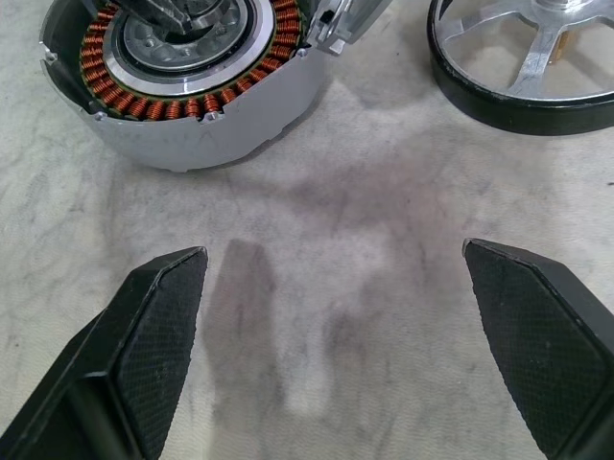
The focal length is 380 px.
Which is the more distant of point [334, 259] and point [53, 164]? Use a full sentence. Of point [334, 259] and point [53, 164], the one with the larger depth is point [53, 164].
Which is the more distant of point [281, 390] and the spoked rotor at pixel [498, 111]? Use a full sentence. Of point [281, 390] and the spoked rotor at pixel [498, 111], the one with the larger depth is the spoked rotor at pixel [498, 111].
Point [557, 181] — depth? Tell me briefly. The distance from the camera to point [557, 181] is 4.8 in.
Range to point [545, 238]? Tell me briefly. The camera depth at point [545, 238] is 4.6 in.
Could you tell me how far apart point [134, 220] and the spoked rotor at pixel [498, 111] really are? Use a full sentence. The spoked rotor at pixel [498, 111] lies at a distance from point [134, 220] of about 5.1 in.
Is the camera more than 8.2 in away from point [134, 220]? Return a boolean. False
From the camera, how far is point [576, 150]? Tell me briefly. The image puts point [576, 150] at a depth of 5.0 in.
